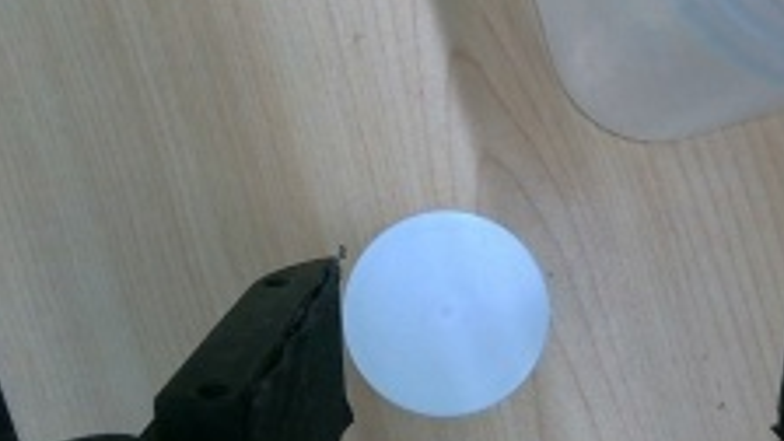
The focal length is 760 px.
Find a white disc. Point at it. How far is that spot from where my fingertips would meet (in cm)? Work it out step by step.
Where the fingertips would meet: pixel (559, 306), depth ~ 11.2 cm
White disc: pixel (446, 309), depth ~ 14.6 cm
Ahead = object depth - fingertip depth = 14.6 - 11.2 = 3.4 cm
Right of the fingertips ~ -1.9 cm
Down from the fingertips ~ 0.3 cm
Total distance = sqrt(ahead**2 + right**2 + down**2) = sqrt(3.4**2 + (-1.9)**2 + 0.3**2) = 3.9 cm
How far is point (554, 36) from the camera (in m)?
0.20
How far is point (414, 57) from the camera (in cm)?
19.9
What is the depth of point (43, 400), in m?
0.19
